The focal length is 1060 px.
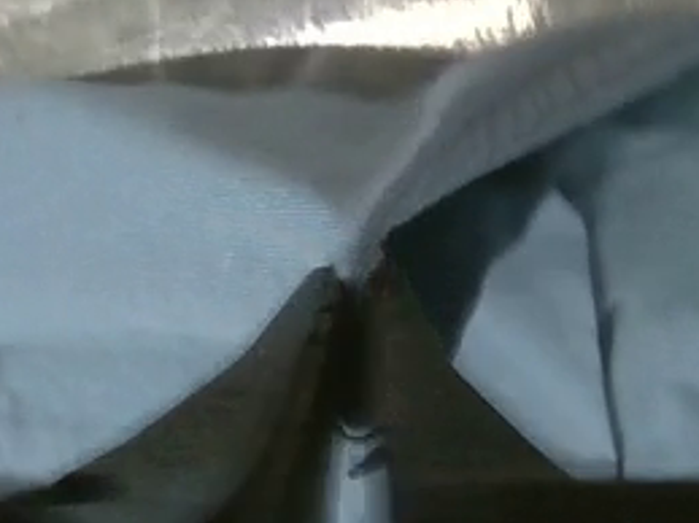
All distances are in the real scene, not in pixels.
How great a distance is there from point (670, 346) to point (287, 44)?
0.384 feet

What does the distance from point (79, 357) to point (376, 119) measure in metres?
0.12

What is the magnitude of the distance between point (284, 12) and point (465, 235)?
7.2cm

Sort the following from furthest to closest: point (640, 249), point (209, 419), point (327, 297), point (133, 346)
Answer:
point (133, 346), point (640, 249), point (327, 297), point (209, 419)

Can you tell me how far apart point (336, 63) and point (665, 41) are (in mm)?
83

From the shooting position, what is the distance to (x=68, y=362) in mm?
311

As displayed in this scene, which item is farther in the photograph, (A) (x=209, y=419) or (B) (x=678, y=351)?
(B) (x=678, y=351)

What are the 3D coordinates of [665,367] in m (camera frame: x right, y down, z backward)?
(0.072, 0.024, -0.242)

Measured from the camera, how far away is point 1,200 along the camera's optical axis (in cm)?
29.9

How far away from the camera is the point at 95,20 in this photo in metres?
0.28

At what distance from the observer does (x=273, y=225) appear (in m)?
0.26

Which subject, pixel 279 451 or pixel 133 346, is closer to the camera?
pixel 279 451

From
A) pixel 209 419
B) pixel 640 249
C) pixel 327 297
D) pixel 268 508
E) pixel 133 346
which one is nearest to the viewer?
pixel 268 508

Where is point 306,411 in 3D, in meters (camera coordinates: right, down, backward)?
(-0.004, 0.013, -0.097)

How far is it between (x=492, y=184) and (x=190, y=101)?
3.31 inches

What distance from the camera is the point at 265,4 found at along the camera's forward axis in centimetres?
26.2

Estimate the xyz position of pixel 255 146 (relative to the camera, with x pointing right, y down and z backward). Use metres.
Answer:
(-0.023, -0.029, -0.263)

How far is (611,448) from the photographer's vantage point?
0.25 metres

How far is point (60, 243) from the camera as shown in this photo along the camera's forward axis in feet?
0.97

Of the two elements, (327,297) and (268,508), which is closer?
(268,508)

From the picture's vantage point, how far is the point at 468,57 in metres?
0.24

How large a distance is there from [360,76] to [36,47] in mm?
98

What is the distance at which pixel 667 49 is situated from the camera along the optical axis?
0.21 m
